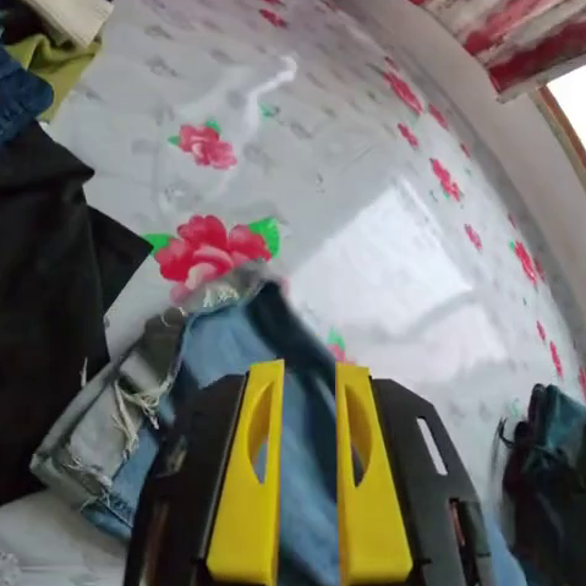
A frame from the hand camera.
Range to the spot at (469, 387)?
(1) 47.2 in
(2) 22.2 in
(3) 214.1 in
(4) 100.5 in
2
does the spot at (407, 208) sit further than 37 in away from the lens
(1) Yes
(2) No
2
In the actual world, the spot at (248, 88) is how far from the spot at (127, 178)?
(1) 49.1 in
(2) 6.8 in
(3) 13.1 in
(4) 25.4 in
3
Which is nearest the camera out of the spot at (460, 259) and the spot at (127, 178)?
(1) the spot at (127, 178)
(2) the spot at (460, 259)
1
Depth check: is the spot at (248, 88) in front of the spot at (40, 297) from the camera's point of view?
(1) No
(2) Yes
1
